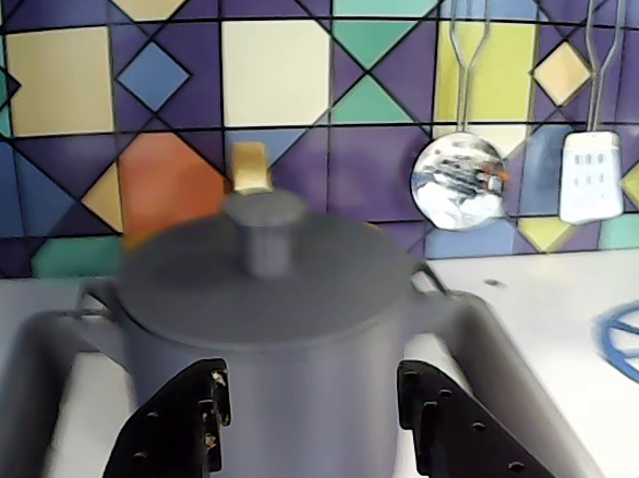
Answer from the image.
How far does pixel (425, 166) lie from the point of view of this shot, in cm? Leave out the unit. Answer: 34.7
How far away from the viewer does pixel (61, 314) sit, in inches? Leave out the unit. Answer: 12.9
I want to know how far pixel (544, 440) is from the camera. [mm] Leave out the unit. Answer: 257
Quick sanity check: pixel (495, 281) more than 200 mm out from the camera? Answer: yep
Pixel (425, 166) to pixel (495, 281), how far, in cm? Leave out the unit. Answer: 7.9
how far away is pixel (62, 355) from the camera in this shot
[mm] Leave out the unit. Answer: 317
